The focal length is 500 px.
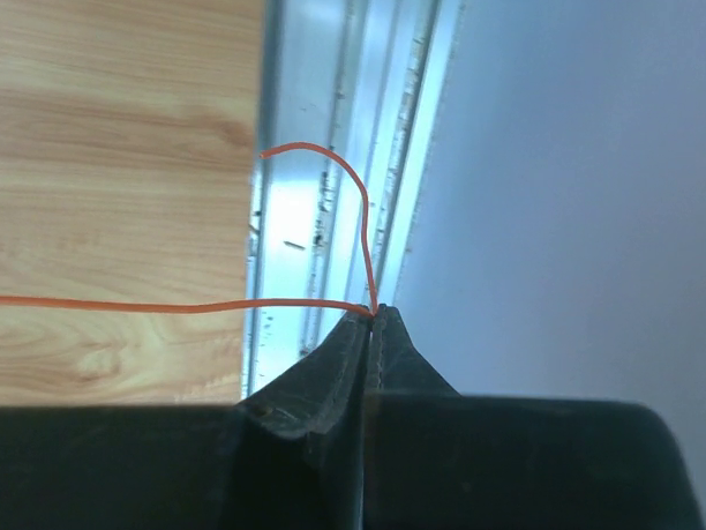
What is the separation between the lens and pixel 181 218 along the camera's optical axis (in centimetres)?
17.0

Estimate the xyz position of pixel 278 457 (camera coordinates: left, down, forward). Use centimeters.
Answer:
(0.7, 1.8, 4.6)

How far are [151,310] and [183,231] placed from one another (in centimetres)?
3.4

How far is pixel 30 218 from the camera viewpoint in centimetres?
15.7

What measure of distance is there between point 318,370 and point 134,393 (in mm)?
138

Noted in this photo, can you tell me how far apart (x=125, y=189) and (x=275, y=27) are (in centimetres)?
6.9

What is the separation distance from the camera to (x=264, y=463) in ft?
0.150

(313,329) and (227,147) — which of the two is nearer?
(227,147)

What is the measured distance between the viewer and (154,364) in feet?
0.648

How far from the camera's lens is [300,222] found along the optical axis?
19.7 cm

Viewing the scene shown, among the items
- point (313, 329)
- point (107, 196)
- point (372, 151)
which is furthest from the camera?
point (313, 329)

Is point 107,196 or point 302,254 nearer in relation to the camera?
point 107,196

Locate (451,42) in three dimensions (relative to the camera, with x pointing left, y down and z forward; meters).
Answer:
(-0.042, -0.095, 0.206)

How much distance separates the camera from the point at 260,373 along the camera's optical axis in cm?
23.0

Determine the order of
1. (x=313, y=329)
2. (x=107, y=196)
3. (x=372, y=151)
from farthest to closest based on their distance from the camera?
(x=313, y=329), (x=372, y=151), (x=107, y=196)

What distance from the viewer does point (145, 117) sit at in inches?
5.94

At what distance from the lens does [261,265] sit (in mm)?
199

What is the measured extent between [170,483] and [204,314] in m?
0.167

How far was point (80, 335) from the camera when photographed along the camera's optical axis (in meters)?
0.183

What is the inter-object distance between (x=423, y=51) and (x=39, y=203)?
152 mm

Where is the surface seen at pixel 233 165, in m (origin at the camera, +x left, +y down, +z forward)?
(0.039, -0.033, 0.166)

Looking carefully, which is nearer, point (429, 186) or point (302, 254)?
point (302, 254)

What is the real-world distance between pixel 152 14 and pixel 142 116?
29mm
